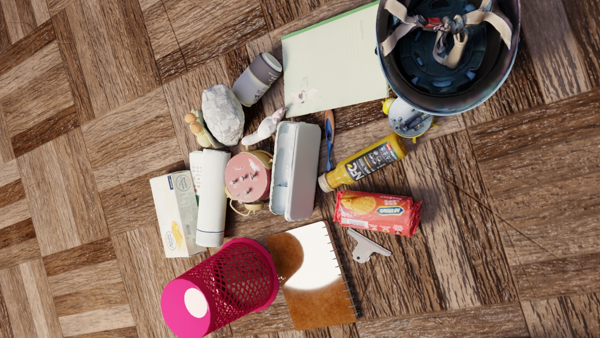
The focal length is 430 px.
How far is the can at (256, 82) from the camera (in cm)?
95.2
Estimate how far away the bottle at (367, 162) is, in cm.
87.1
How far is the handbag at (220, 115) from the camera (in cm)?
94.3
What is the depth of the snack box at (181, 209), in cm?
107.5
